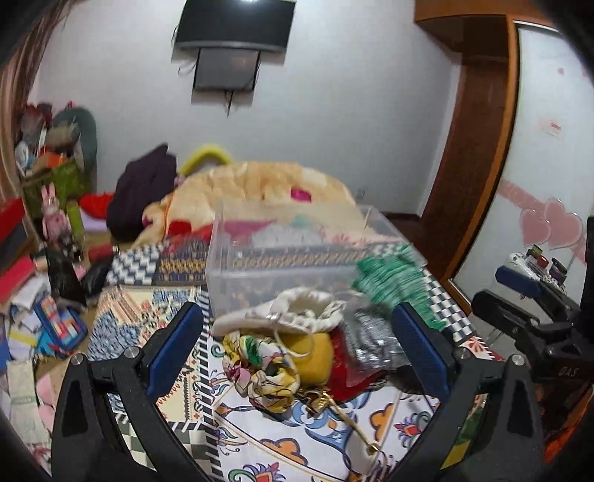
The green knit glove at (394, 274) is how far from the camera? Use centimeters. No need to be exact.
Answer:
It's 22 centimeters away.
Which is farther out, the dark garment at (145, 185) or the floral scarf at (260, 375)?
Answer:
The dark garment is further away.
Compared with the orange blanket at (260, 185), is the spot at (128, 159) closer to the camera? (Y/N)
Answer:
N
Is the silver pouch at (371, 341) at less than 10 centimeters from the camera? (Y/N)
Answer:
N
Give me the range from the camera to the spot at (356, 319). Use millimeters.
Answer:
I'd say 214 millimeters.
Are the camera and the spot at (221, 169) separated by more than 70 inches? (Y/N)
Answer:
N
